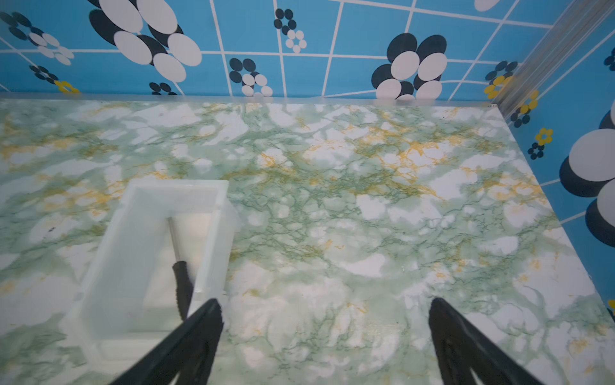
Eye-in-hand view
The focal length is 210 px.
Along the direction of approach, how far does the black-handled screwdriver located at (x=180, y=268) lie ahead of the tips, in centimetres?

14 cm

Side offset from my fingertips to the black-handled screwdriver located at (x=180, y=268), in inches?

left: 7 in

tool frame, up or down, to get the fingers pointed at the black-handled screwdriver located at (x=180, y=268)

down

